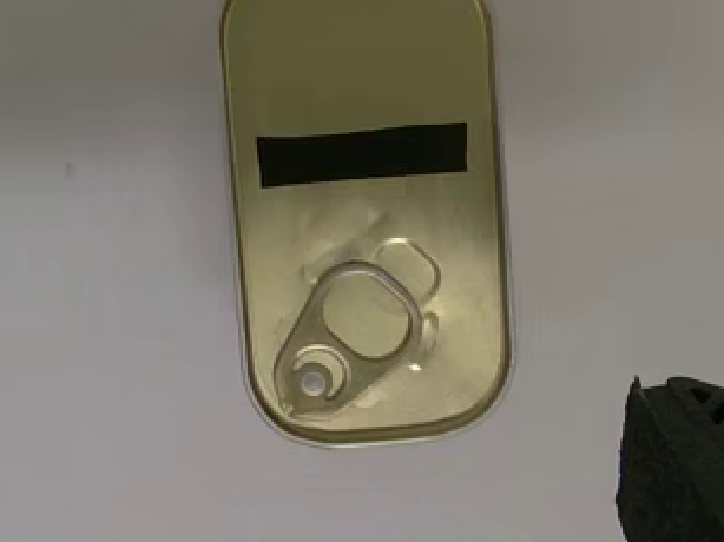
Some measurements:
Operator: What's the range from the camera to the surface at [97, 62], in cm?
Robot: 23.2 cm
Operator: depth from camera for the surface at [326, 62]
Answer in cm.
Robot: 19.1 cm
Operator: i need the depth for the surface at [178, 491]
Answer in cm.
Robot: 23.3 cm
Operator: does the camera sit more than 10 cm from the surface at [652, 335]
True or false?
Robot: true
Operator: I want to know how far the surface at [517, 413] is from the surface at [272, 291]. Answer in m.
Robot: 0.085 m
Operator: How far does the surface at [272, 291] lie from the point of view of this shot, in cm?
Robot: 19.2 cm
